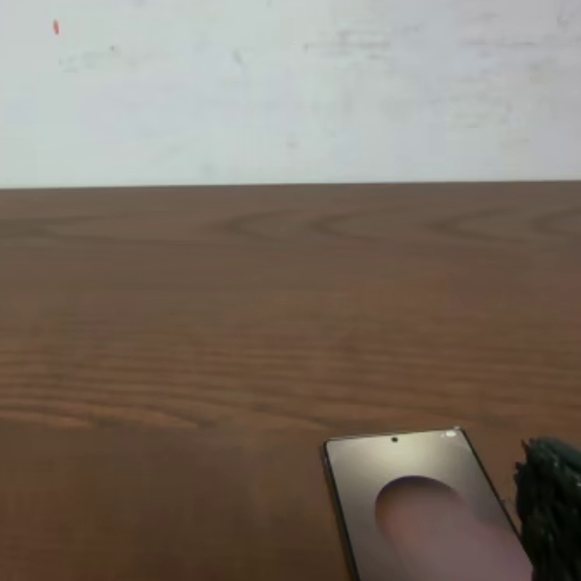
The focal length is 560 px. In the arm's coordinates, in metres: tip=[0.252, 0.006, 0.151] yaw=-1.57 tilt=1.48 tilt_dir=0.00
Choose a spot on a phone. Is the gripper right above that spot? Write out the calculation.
Phone: at (426, 524)
Spot straight below the gripper: below the picture
Error right in the picture ≈ 0.091 m
Error up in the picture ≈ 0.101 m
Picture right, in the arm's axes = (cos(yaw), sin(yaw)) = (cos(-1.57), sin(-1.57)) = (0.001, -1.000)
Picture up, in the arm's axes = (-sin(yaw), cos(yaw)) = (1.000, 0.001)
Move = error right * picture right + error up * picture up = 0.091 * (0.001, -1.000) + 0.101 * (1.000, 0.001) = (0.101, -0.091) m
Goal = tip + move = (0.252, 0.006) + (0.101, -0.091) = (0.353, -0.085) m
Length of the move = sqrt(0.101^2 + (-0.091)^2) = 0.136 m
Lined up (within 0.02 m)? 0.136 >= 0.02, so no
